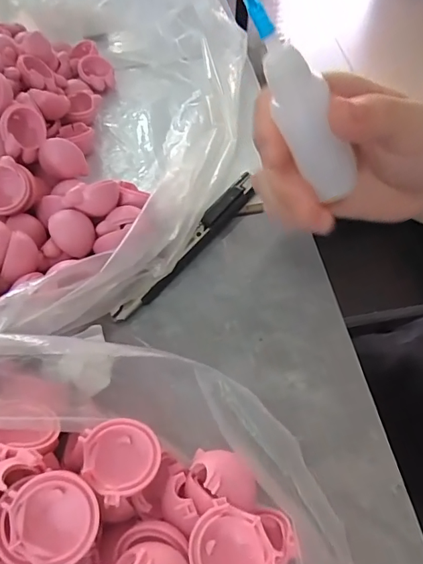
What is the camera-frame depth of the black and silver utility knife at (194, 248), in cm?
27.7
